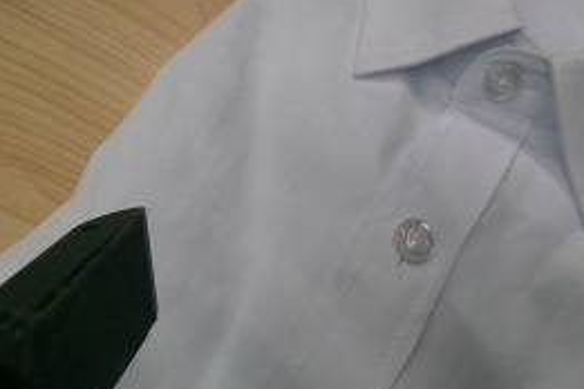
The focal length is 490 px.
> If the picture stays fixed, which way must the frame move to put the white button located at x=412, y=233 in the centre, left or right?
right
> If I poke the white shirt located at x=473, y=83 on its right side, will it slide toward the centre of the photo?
yes
